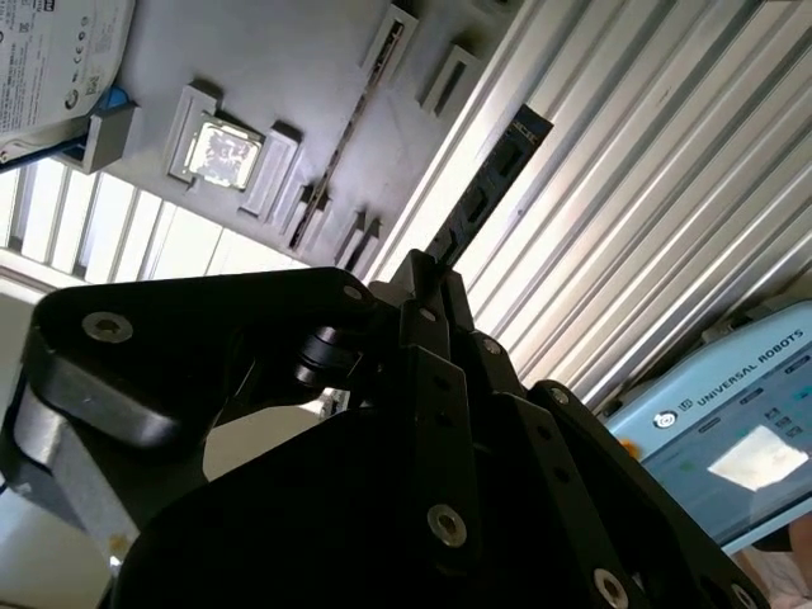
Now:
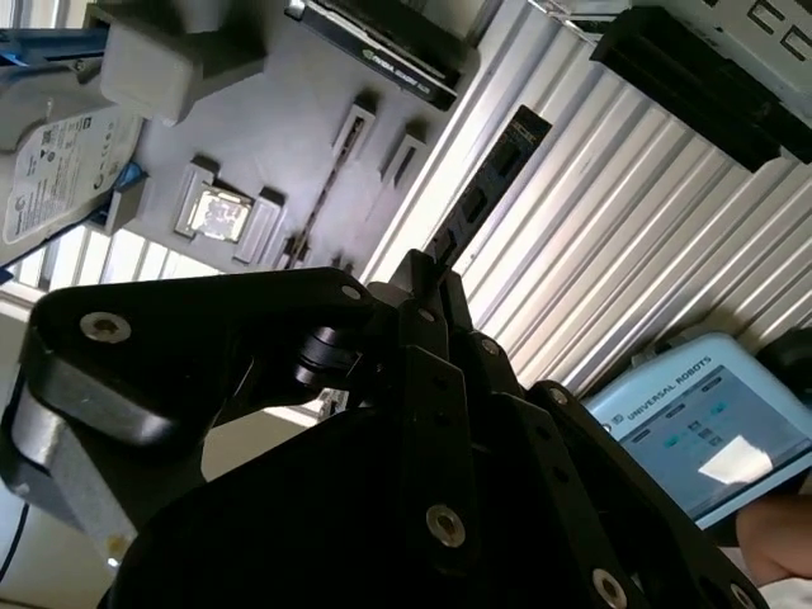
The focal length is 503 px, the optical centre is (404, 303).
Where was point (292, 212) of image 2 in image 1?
[310, 153]
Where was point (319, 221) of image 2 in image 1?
[342, 162]
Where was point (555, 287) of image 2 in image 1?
[616, 248]
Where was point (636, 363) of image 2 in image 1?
[708, 339]
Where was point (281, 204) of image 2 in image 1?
[297, 142]
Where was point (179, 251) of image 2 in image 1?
[175, 202]
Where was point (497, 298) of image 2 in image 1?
[549, 262]
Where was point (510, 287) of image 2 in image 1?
[564, 248]
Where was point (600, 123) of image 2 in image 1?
[686, 41]
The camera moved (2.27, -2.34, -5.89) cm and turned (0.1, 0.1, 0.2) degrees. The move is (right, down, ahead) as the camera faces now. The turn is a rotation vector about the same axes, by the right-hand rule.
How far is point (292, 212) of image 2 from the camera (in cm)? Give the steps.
Same point in image 1: (310, 153)
Lens distortion: small
With the camera's turn undone = (310, 153) rotated by (-0.1, -0.1, -0.2) degrees = (309, 154)
Parallax in y = 154 - 212 = -58 px
Pixels from centre = 154 - 303 = -149 px
Depth = (focal length × move down - pixels from centre × move ahead) / parallax = (503 × (-2.34) - (-149) × (-5.89)) / (-58) = (-1177.02 - 877.61) / (-58) = -2054.63 / (-58) = 35.4 cm
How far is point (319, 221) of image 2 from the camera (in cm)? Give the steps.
Same point in image 1: (342, 162)
Lens distortion: small
With the camera's turn undone = (342, 162) rotated by (-0.1, -0.1, -0.2) degrees = (341, 163)
Parallax in y = 163 - 221 = -58 px
Pixels from centre = 163 - 303 = -140 px
Depth = (focal length × move down - pixels from centre × move ahead) / parallax = (503 × (-2.34) - (-140) × (-5.89)) / (-58) = (-1177.02 - 824.6) / (-58) = -2001.62 / (-58) = 34.5 cm
